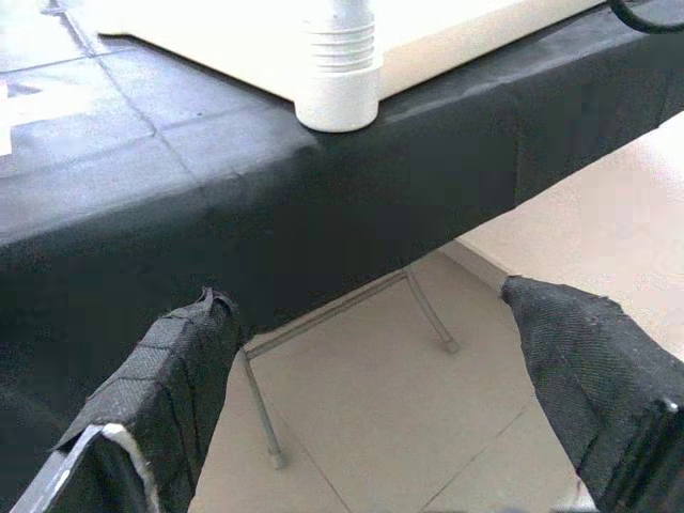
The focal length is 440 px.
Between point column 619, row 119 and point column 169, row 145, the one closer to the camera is point column 169, row 145.
